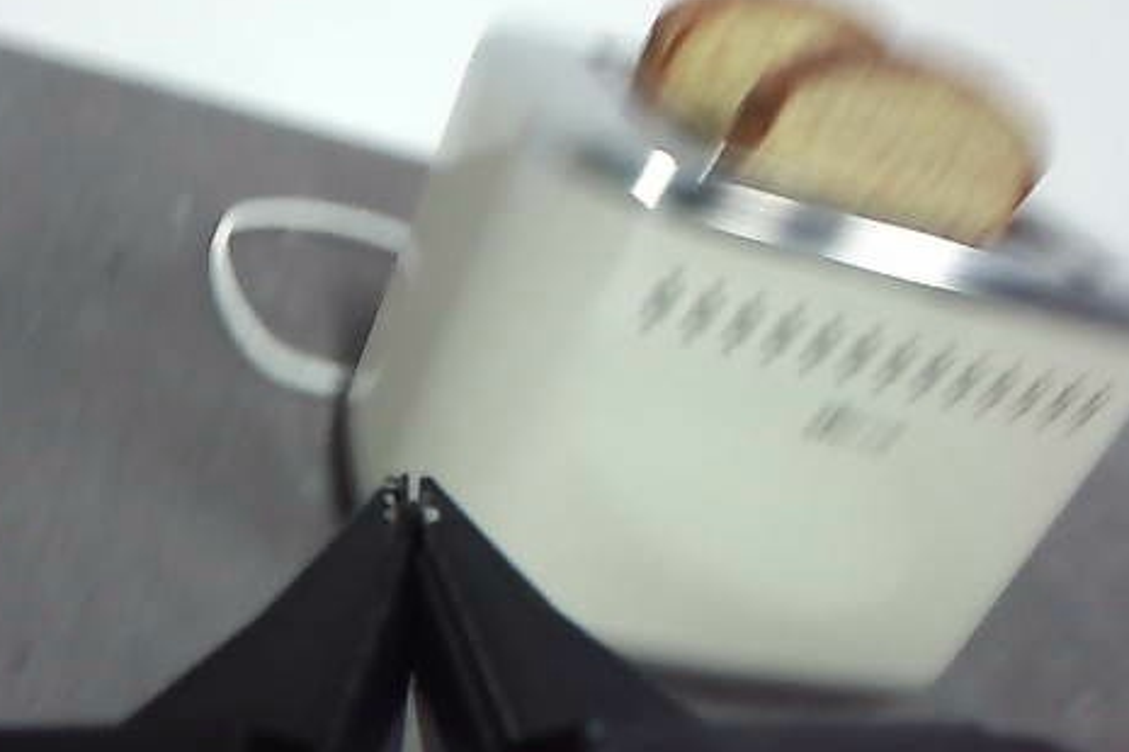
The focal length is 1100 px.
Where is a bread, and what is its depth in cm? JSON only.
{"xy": [877, 146], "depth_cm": 33.0}
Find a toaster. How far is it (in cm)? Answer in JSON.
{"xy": [756, 464], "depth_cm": 34.3}
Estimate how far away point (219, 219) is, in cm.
62.0
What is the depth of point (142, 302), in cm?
51.6
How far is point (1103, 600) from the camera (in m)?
0.57
